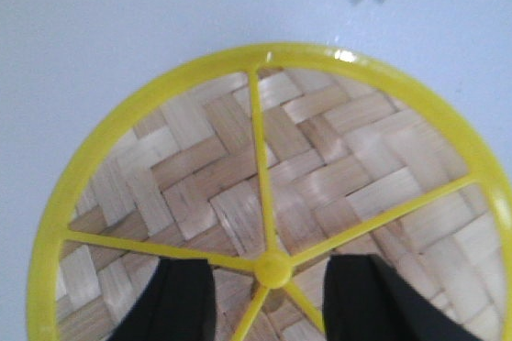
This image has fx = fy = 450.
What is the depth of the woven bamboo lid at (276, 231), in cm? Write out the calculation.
True span ≈ 18.3 cm
Opposite edges: (68, 231), (499, 231)
Span in the image = 499 − 68 = 431 px
Distance = focal length × true span / span in the image = 450 × 18.3 / 431 = 19.1 cm
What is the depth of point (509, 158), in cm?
34.4
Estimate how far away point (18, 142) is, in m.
0.357
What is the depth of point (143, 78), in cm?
37.0
